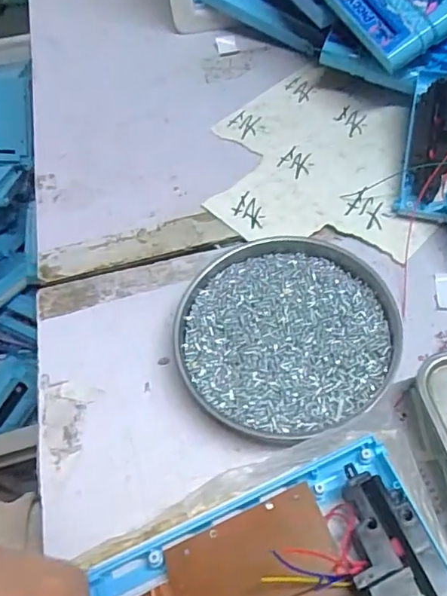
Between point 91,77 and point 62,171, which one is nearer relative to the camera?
point 62,171

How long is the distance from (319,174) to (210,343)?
174 millimetres

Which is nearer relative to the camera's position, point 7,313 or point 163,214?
point 163,214

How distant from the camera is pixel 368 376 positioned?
319mm

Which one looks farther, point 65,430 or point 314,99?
point 314,99

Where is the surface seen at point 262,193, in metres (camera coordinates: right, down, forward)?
(0.031, -0.083, 0.415)

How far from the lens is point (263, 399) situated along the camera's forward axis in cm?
32.3

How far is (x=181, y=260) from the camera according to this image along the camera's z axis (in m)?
0.395

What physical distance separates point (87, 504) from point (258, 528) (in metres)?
0.106

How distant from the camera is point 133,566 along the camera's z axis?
0.264 metres

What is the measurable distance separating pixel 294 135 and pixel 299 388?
0.231 m

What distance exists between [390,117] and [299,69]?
0.366 feet

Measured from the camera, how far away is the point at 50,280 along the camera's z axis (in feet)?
1.291

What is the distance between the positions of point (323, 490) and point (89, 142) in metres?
0.348

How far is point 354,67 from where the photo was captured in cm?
44.3

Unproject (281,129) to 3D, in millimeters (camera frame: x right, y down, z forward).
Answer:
(51, -148, 456)

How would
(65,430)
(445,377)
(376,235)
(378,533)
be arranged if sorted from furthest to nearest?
(376,235)
(65,430)
(445,377)
(378,533)

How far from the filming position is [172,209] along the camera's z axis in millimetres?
414

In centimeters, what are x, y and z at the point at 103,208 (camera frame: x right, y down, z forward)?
(-9.4, -7.1, 42.7)

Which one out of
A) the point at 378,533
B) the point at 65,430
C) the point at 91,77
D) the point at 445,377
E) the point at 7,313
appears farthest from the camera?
the point at 7,313

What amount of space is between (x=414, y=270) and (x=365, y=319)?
62mm

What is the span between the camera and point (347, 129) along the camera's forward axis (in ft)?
1.475

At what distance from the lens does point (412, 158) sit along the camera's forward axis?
1.266ft
